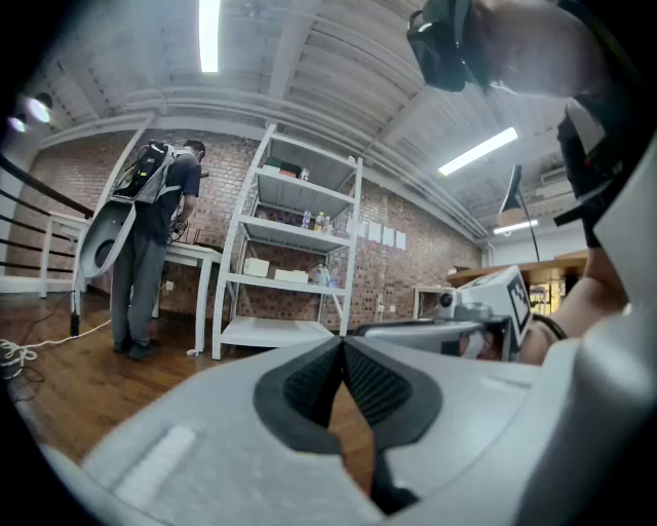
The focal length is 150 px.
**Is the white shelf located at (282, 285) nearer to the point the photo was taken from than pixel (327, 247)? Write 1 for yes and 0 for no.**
1

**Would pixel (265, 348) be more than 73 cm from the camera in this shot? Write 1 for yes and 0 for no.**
1

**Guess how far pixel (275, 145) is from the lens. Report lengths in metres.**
1.23 m

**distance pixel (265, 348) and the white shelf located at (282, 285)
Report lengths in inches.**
24 in

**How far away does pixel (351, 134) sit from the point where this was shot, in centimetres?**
178 cm

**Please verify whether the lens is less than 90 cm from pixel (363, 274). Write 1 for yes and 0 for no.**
0

